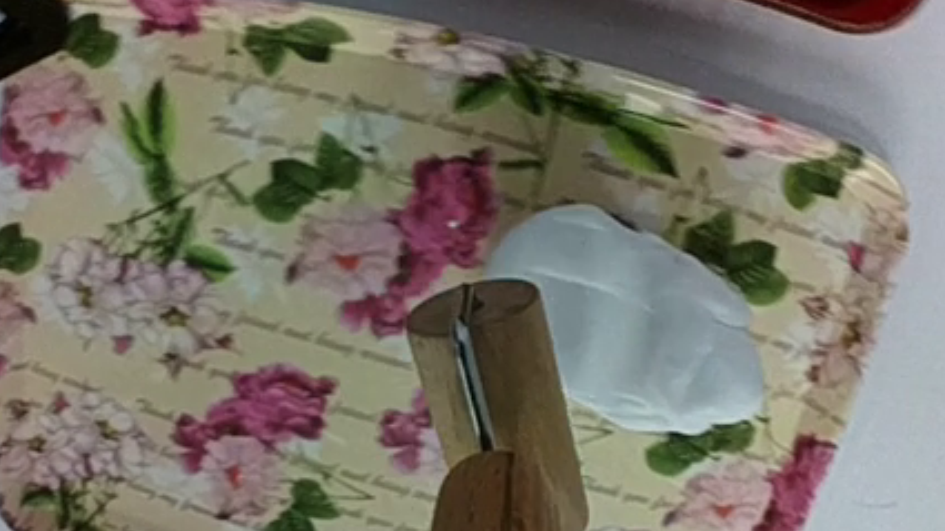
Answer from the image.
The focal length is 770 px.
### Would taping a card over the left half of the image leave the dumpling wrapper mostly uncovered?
yes

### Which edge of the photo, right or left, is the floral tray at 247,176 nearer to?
left

